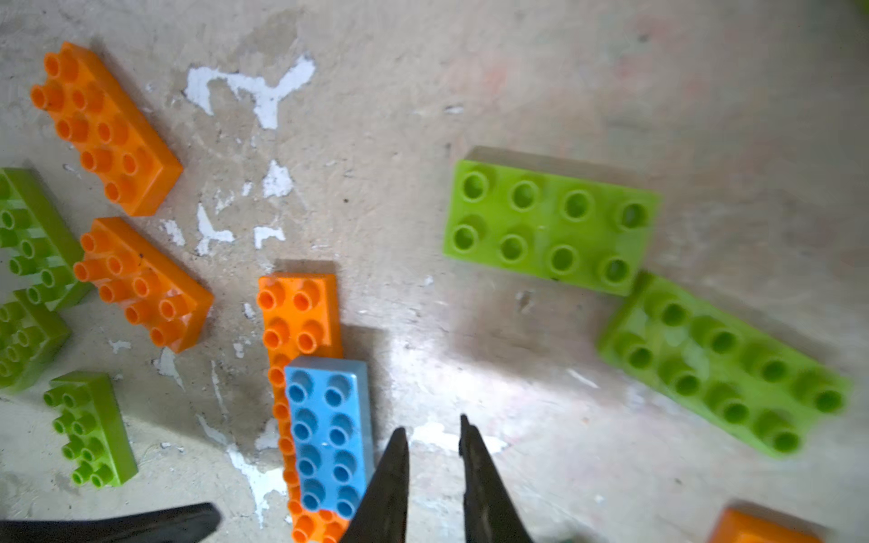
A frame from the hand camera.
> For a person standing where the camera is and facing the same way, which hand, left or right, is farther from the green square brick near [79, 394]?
right
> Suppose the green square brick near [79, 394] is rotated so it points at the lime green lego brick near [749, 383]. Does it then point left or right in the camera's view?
right
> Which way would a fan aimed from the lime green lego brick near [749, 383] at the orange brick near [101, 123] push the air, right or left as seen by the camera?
left
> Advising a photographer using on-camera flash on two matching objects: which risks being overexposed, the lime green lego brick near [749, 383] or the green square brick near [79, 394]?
the lime green lego brick
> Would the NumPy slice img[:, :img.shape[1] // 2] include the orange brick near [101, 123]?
yes
